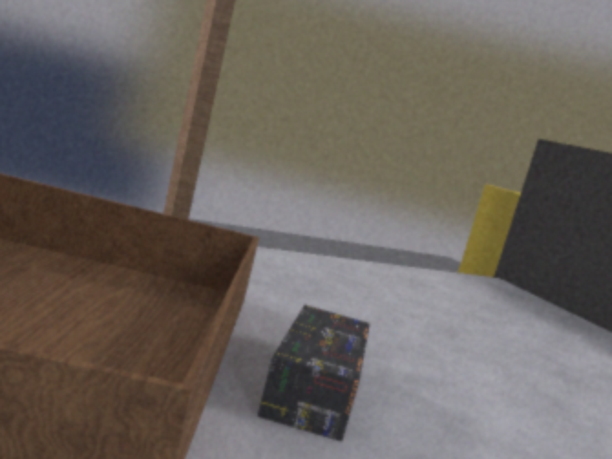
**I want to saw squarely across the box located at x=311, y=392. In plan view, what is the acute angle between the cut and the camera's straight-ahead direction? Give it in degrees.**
81

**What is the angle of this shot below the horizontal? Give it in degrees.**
10

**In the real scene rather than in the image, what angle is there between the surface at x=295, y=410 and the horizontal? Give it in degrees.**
90

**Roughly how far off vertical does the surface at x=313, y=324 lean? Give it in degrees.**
90

